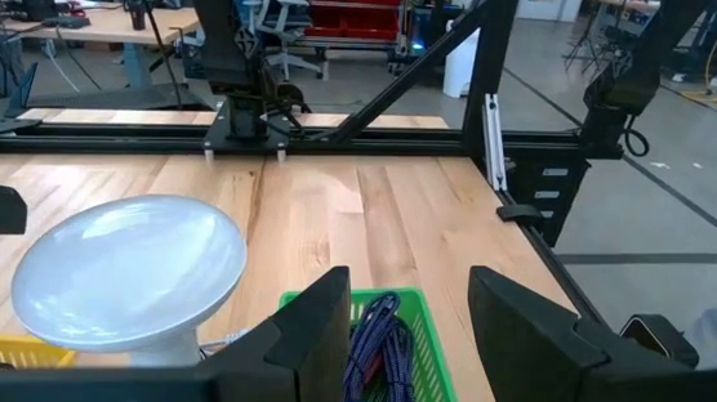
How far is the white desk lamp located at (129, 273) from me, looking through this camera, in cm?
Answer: The camera is 18.1 centimeters from the white desk lamp located at (129, 273).
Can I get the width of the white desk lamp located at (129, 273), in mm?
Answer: Approximately 90 millimeters.
